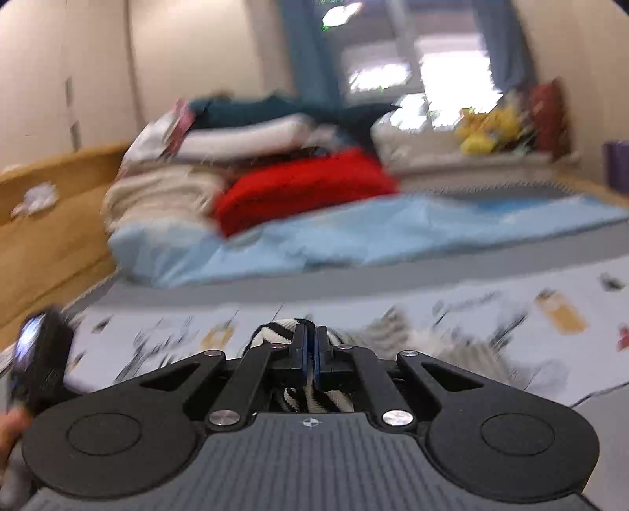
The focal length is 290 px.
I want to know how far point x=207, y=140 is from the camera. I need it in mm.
Somewhere near 918 millimetres.
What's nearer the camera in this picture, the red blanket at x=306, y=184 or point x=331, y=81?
The nearer one is the red blanket at x=306, y=184.
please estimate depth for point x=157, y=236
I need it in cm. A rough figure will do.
The depth is 87 centimetres.
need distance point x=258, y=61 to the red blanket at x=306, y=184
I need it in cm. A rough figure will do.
It's about 94 centimetres.
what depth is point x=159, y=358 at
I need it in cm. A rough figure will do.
The camera is 42 centimetres from point x=159, y=358.
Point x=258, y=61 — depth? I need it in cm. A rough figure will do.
It's 122 centimetres away.
